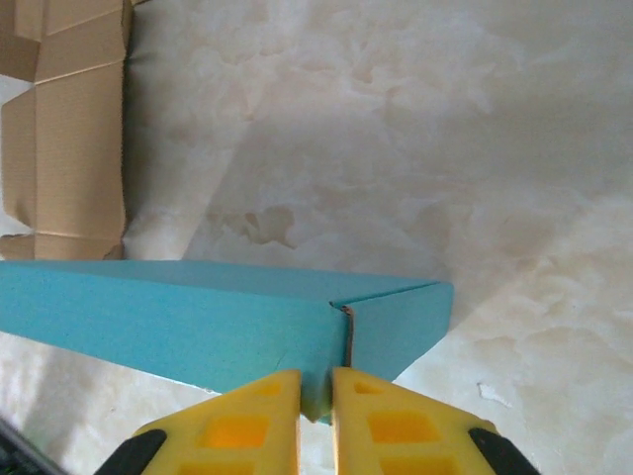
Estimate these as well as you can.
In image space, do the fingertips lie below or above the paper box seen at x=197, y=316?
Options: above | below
below
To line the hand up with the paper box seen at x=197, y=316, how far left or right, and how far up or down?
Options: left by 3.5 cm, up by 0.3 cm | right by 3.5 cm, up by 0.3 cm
left by 3.5 cm, up by 0.3 cm
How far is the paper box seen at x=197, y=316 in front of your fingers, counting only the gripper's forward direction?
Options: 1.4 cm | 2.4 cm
2.4 cm
